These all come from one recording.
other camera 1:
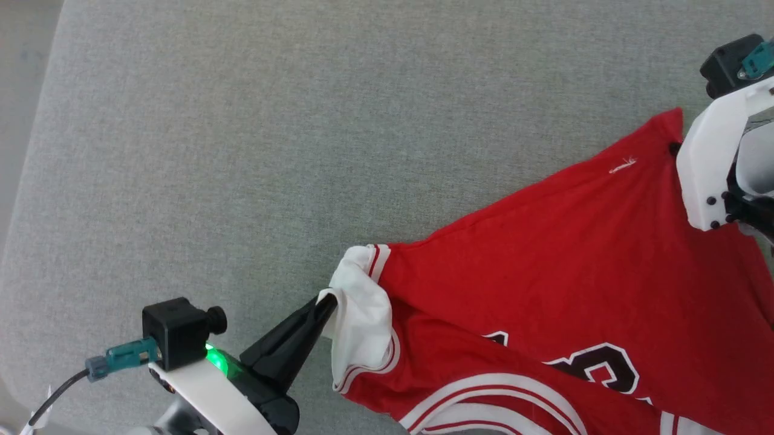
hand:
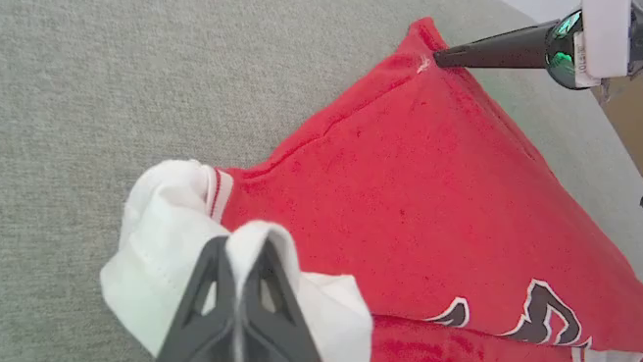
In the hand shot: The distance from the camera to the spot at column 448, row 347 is 9.3 inches.
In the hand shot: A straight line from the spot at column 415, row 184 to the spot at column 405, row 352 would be 3.5 inches long.
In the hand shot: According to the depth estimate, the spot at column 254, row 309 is 3.1 inches from the camera.
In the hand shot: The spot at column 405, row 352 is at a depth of 8.6 inches.
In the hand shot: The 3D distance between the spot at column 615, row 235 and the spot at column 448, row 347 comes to 12.8 inches.
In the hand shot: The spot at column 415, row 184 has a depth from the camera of 10.6 inches.
